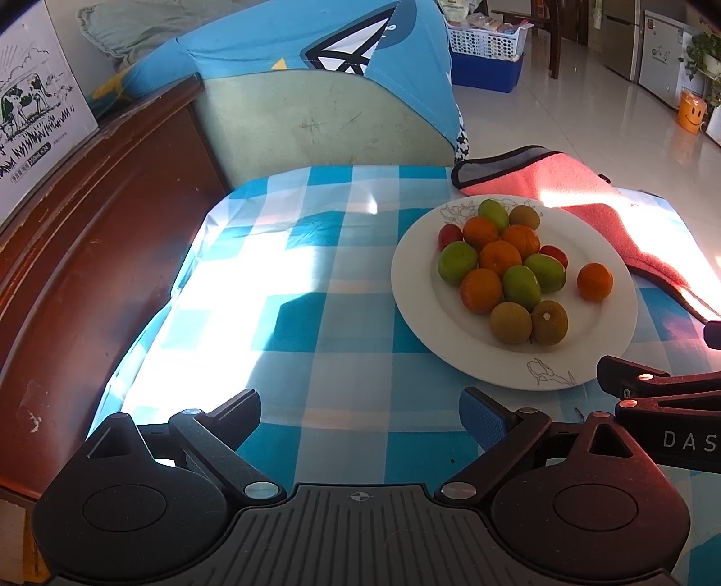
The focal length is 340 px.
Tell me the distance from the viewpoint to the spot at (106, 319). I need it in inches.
9.5 in.
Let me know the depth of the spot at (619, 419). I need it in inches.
3.0 in.
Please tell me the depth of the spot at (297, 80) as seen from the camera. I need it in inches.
12.3 in.
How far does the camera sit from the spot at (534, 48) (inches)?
80.1 in.
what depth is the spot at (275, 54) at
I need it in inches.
11.2 in.
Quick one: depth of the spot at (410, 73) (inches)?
11.6 in.
